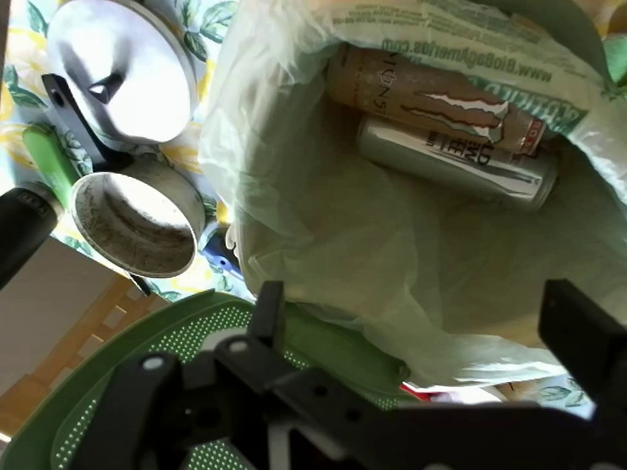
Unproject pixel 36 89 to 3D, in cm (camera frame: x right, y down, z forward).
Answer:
(-32.0, -16.9, 56.5)

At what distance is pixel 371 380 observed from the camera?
1.105 ft

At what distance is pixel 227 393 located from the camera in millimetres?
113

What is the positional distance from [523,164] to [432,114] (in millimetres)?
80

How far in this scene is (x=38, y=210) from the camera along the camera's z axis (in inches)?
25.94

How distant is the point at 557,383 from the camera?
0.671 m

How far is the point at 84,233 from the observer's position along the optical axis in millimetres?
629

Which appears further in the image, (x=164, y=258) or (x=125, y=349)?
(x=164, y=258)

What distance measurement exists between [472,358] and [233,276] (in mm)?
431

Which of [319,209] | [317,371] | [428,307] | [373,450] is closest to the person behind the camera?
[373,450]

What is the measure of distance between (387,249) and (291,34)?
6.43 inches

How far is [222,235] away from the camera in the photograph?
0.642m

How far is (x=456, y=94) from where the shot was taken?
1.052 feet

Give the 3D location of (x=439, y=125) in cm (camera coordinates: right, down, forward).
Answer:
(9.0, -7.9, 34.3)

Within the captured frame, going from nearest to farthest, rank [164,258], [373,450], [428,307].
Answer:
1. [373,450]
2. [428,307]
3. [164,258]

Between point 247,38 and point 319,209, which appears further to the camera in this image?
point 319,209

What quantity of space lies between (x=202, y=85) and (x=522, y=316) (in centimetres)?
37.9

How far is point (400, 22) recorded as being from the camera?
221mm

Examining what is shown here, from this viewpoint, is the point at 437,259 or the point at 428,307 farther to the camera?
the point at 437,259

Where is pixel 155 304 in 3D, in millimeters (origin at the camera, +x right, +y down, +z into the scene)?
(-316, 139, 967)

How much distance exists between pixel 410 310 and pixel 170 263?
43.4 centimetres

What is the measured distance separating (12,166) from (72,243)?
13.7 centimetres

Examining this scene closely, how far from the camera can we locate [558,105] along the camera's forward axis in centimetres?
22.4
